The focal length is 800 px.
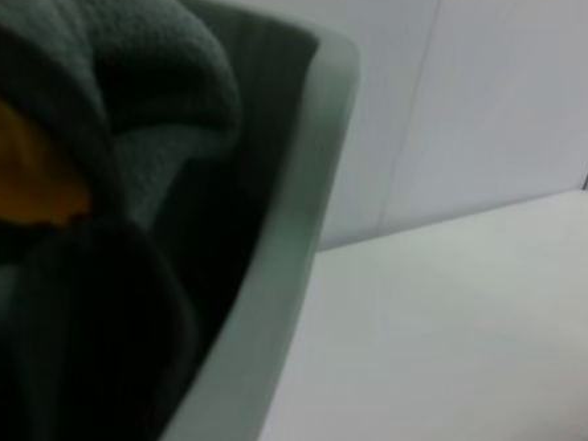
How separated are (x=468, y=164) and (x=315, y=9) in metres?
0.255

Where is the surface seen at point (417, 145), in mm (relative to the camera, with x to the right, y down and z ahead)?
(92, -56, 597)

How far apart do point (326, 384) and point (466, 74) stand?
0.295m

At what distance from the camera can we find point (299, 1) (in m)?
0.449

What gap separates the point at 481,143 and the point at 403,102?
0.132 m

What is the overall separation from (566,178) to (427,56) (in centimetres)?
33.4

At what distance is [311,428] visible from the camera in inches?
14.70

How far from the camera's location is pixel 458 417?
404 mm

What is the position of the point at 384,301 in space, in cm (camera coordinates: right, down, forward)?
(5.8, 5.2, 51.4)

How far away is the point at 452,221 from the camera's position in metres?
0.682

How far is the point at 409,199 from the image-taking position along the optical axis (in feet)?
2.049

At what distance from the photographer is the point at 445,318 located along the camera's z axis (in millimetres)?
508

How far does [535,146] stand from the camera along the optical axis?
74.3 cm

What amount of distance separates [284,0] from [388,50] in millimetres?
107

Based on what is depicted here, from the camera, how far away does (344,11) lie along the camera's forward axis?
1.569 ft

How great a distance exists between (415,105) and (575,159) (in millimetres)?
318

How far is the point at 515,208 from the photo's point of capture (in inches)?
29.81

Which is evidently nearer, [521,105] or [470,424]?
[470,424]

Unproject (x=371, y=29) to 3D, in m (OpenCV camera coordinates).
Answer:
(0.048, -0.119, 0.502)

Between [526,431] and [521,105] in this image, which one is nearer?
[526,431]
